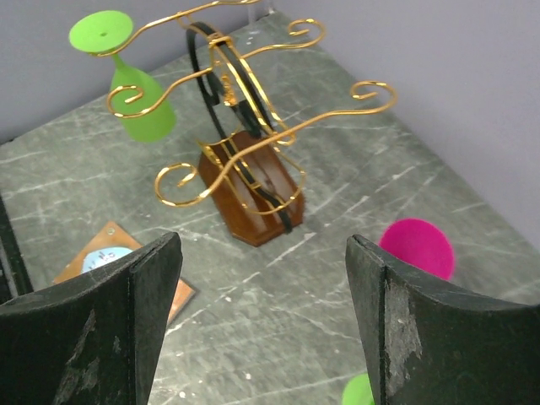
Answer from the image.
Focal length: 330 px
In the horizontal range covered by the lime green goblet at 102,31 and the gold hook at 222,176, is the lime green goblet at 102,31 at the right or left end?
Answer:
Left
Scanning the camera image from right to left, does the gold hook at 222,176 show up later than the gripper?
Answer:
Yes
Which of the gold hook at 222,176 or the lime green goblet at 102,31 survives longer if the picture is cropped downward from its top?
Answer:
The gold hook
